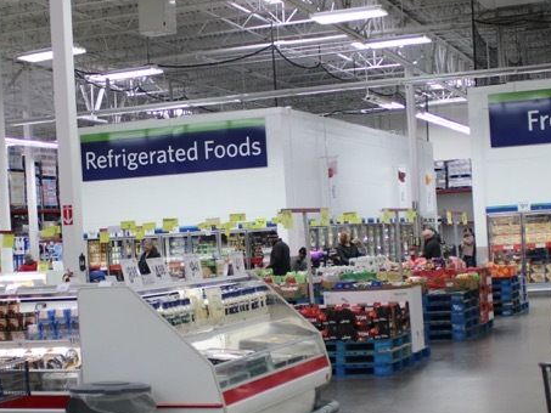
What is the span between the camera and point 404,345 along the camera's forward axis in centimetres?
1271

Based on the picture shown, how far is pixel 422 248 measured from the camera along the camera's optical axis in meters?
22.6

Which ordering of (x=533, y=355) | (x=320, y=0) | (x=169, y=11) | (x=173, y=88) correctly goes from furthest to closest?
(x=173, y=88)
(x=320, y=0)
(x=169, y=11)
(x=533, y=355)

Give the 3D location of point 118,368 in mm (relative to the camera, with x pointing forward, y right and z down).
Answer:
(7491, -1157, 1197)

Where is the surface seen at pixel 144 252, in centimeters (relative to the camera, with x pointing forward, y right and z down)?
(1878, -241, 84)

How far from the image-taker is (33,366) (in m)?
7.99

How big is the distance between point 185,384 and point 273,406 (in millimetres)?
1118

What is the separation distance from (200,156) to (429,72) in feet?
34.8

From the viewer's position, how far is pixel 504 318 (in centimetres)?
1884

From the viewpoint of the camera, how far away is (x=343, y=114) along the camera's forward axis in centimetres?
3806

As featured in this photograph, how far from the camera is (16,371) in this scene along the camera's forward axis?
780 cm

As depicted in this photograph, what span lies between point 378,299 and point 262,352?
5065 millimetres

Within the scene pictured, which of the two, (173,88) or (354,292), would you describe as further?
(173,88)

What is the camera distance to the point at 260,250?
2227cm

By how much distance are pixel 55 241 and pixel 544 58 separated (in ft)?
54.7

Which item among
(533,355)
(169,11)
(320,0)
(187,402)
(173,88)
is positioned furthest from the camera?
(173,88)

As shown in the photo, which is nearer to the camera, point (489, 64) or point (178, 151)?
point (178, 151)

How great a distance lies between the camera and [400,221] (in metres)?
18.1

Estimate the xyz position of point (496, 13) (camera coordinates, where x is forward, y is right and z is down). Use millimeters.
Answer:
(23714, 4973, -4321)

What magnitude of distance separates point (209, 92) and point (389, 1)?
41.2ft

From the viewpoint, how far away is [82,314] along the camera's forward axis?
7.63 metres

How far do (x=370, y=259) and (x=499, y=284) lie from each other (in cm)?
364

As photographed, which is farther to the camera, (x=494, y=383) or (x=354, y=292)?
(x=354, y=292)
